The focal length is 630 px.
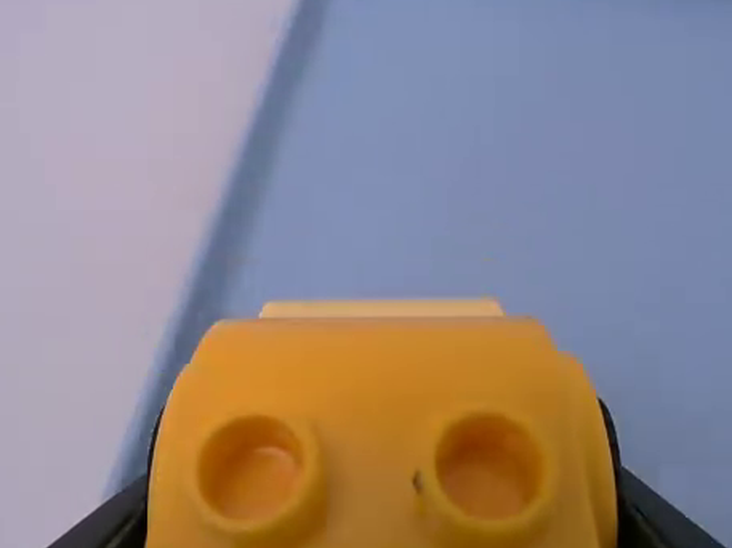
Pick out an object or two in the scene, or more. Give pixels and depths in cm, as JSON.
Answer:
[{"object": "yellow taxi", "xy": [370, 516], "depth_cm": 6.6}]

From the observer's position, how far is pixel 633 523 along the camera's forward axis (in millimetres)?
74

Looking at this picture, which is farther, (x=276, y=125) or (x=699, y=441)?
(x=276, y=125)

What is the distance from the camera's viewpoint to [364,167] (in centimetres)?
18.7

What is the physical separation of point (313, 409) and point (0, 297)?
5.23 inches

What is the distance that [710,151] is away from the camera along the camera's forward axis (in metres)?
0.188

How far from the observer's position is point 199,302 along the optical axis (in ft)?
0.547

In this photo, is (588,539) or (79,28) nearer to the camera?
(588,539)

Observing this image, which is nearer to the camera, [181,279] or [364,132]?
[181,279]

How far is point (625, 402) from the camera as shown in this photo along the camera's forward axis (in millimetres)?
148

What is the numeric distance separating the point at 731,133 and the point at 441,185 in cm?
9.4

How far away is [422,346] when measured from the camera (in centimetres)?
7.9

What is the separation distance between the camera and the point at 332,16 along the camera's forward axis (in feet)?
0.726

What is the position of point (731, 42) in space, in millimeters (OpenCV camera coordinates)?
(127, -81, 213)

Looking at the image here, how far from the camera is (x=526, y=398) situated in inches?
2.91

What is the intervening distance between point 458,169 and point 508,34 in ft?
0.210

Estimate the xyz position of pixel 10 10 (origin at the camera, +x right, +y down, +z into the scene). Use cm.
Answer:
(-13.1, -9.7, 23.2)

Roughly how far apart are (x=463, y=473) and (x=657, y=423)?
0.096 m
